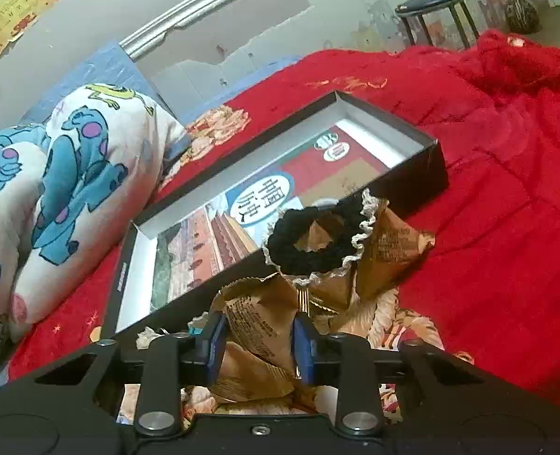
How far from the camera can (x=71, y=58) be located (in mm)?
995

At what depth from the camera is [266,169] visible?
0.41 meters

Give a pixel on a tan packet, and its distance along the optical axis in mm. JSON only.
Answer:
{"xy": [257, 318], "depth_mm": 138}

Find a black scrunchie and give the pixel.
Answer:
(308, 241)

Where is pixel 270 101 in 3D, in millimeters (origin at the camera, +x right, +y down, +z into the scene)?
(-17, -246, 646)

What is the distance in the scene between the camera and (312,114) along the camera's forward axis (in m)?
0.42

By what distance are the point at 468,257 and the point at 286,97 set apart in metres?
0.50

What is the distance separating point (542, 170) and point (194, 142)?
25.94 inches

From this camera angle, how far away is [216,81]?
48.15 inches

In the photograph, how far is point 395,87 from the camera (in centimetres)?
39.9

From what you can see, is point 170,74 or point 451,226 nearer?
point 451,226

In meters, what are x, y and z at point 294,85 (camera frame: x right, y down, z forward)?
(0.031, -0.283, 0.654)

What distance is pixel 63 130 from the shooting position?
0.49 meters

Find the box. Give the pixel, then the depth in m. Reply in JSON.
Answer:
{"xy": [414, 170], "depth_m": 0.233}

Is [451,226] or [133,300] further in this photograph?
[133,300]

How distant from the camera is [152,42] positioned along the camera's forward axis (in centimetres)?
108.2

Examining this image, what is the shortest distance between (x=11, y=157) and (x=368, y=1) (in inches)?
58.00

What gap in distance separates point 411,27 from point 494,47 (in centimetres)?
123.8

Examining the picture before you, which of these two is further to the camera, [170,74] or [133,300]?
[170,74]

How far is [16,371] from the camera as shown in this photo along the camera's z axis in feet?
1.14
